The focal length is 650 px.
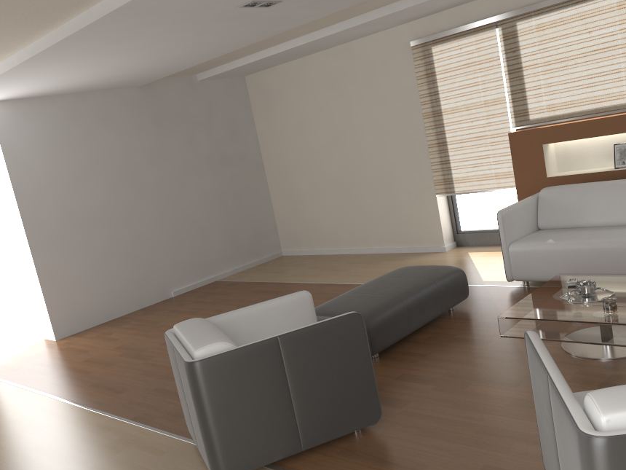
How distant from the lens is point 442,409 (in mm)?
3441

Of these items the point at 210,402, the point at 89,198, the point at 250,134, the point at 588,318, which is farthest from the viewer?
the point at 250,134

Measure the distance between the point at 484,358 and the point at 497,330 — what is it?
0.51m

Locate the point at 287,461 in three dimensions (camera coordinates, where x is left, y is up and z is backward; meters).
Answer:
(0.13, -1.14, -3.22)

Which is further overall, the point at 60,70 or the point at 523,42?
the point at 523,42

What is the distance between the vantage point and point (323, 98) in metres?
7.94

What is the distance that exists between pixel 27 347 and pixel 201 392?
4533 millimetres

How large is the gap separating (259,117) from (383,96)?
212cm

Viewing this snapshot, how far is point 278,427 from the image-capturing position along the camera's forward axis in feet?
10.3

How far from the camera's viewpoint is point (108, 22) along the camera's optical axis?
4.18m

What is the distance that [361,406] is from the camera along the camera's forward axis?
3283mm

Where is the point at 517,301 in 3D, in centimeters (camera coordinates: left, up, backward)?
(-159, -52, -501)

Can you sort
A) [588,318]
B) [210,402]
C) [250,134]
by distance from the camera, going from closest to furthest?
[210,402]
[588,318]
[250,134]

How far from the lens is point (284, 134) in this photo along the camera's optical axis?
855 centimetres

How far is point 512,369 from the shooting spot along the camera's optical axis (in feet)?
12.4

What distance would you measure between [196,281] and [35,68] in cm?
354

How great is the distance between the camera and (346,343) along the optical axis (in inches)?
127

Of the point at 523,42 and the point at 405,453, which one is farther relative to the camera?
the point at 523,42

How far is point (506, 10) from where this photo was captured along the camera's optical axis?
6.15 meters

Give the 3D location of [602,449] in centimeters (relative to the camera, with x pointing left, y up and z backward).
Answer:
(-75, -55, -165)

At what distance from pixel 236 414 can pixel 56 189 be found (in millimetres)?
4698

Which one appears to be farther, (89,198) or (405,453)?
(89,198)

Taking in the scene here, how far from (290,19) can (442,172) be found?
2.56 m
